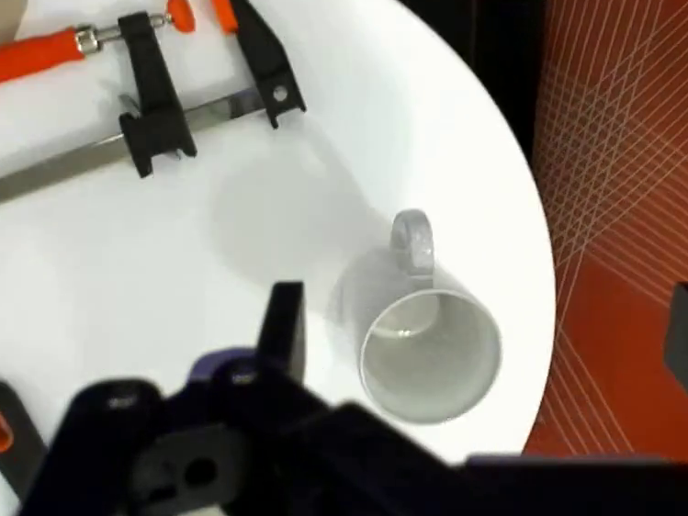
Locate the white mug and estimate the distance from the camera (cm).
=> (420, 335), 53.7 cm
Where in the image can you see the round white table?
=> (131, 286)
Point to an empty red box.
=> I can't spot any empty red box.
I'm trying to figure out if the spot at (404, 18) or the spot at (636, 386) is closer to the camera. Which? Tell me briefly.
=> I'd say the spot at (404, 18).
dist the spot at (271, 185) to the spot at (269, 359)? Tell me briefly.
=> Around 37.8 cm.
